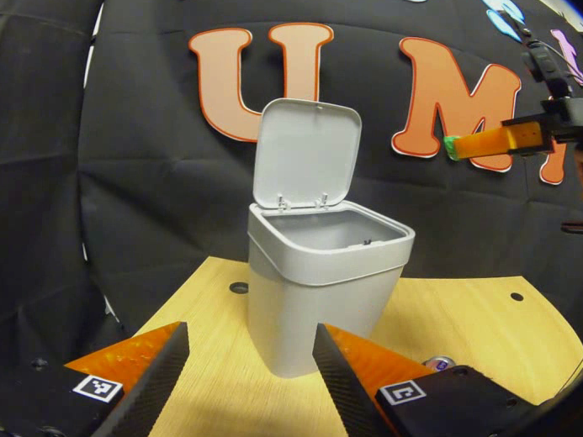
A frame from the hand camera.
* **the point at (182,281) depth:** 30.4in
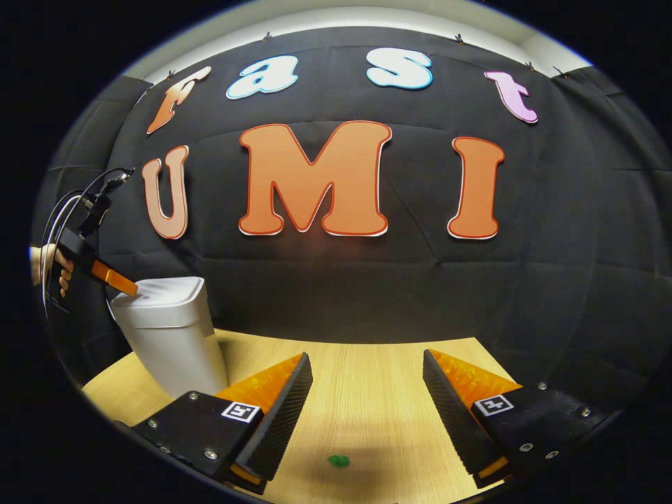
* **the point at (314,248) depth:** 21.7in
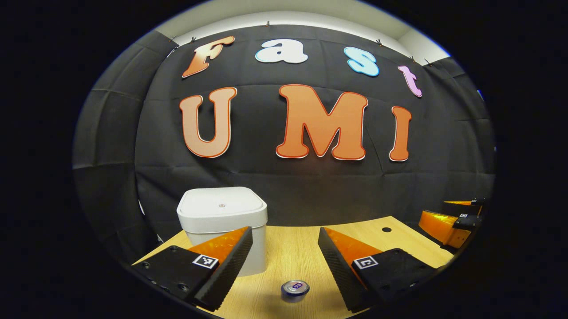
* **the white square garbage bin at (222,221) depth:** 10.0in
